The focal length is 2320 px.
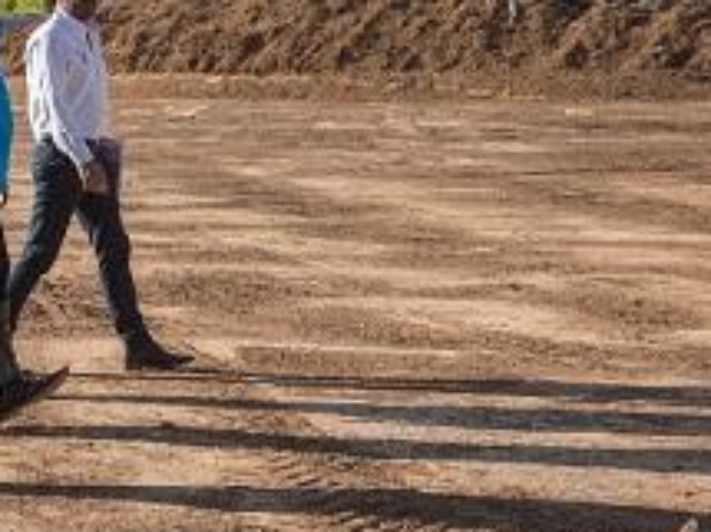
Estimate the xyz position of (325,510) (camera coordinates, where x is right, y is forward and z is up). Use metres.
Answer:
(-0.10, 7.61, -0.80)

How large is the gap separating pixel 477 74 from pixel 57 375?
1347 inches

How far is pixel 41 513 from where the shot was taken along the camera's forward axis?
24.8ft

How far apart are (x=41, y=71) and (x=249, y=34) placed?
38.7 metres

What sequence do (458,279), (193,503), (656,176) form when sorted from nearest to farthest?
(193,503) → (458,279) → (656,176)

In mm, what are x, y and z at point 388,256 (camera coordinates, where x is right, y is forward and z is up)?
(221, 15724, 66)

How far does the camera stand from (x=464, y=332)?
12000 millimetres

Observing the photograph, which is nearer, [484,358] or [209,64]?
[484,358]

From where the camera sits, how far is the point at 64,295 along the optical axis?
526 inches

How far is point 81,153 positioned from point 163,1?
43083mm

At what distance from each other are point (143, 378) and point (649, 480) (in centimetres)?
291

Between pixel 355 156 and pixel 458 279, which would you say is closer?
pixel 458 279

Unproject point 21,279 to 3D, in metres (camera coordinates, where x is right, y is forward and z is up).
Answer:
(-1.46, 10.13, -0.06)

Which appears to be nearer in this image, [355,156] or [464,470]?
[464,470]

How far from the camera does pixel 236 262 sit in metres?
15.3

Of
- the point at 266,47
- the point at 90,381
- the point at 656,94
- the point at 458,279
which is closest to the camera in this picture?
the point at 90,381

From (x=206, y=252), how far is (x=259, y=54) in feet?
104

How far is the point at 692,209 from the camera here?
19.1m

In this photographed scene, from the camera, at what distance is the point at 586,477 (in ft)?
26.9

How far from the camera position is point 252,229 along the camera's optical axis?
694 inches

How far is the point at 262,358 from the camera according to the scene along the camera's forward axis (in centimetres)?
1099

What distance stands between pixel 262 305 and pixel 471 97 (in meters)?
26.6

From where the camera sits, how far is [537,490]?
7.98 metres
